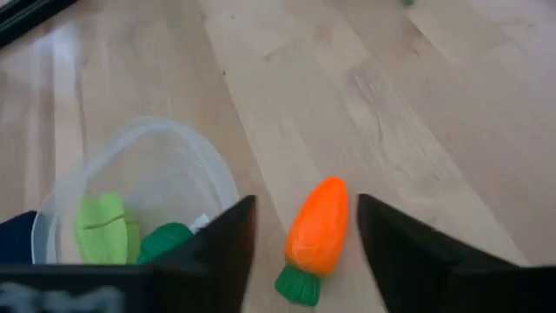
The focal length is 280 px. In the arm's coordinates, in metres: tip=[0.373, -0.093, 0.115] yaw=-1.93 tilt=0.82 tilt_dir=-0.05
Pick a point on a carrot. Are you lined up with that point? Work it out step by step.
Carrot: at (317, 228)
Spot straight below the gripper: (337, 236)
Error right in the picture: about -0.012 m
Error up in the picture: about 0.005 m
Picture right, in the arm's axes = (cos(yaw), sin(yaw)) = (cos(-1.93), sin(-1.93)) = (-0.352, -0.936)
Picture up, in the arm's axes = (-sin(yaw), cos(yaw)) = (0.936, -0.352)
Move = error right * picture right + error up * picture up = -0.012 * (-0.352, -0.936) + 0.005 * (0.936, -0.352) = (0.009, 0.009) m
Goal = tip + move = (0.373, -0.093) + (0.009, 0.009) = (0.382, -0.084) m
Length of the move = sqrt(0.009^2 + 0.009^2) = 0.013 m
Lined up (within 0.02 m)? 0.013 < 0.02, so yes
